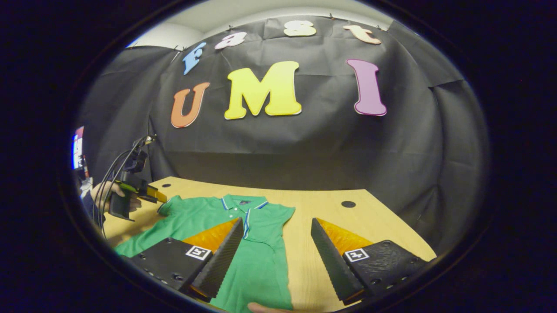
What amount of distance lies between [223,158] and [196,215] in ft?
1.08

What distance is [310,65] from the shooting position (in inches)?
18.69

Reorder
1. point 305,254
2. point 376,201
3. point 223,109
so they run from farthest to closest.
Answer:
point 223,109 > point 376,201 > point 305,254

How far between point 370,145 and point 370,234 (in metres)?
0.38

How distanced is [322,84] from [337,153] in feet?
1.08

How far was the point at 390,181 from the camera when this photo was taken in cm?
46.4

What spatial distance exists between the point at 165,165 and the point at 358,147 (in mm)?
1095

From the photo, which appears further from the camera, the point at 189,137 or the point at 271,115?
the point at 189,137

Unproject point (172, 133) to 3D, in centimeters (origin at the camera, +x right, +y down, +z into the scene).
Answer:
(-65.3, -18.7, 64.4)

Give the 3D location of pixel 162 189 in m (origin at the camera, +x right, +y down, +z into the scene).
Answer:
(-0.587, 0.165, 0.493)

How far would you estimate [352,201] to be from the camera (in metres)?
0.46

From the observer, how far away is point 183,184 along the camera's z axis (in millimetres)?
602

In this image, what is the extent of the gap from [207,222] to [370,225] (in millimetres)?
461

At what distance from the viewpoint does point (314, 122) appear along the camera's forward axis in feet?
1.63

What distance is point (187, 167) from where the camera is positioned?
65.9 cm

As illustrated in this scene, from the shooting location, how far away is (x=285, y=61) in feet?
1.64

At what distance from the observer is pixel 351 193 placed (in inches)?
20.86

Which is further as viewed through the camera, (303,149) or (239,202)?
(303,149)

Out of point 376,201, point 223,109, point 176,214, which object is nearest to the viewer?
point 176,214

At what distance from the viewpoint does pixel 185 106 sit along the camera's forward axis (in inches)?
24.69

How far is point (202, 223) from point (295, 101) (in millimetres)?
581

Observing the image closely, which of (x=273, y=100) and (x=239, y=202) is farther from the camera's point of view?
(x=273, y=100)

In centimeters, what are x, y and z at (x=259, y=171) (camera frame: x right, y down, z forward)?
(-8.6, 5.7, 59.4)
